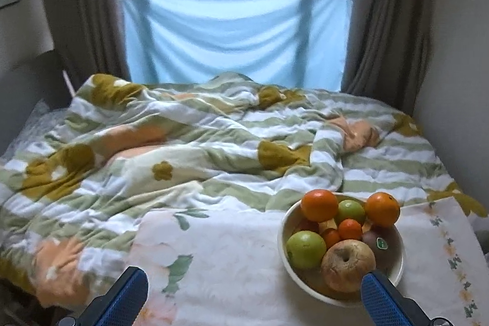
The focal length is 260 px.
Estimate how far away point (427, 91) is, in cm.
106.1
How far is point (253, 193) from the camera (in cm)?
71.2
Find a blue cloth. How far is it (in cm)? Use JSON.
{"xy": [281, 33], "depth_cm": 122.4}
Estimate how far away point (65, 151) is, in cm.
73.4
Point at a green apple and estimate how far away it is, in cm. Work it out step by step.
Pixel: (306, 247)
Endpoints: (286, 249), (326, 249)
Size in the image = 326 − 286 = 40 px
Actual size ≈ 5.4 cm
Depth = focal length × actual size / size in the image = 260 × 5.4 / 40 = 35.1 cm
